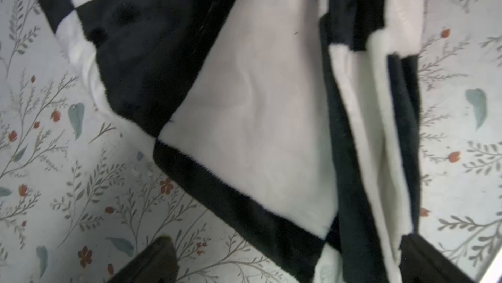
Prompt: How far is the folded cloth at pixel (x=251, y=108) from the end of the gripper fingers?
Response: Roughly 4.5 inches

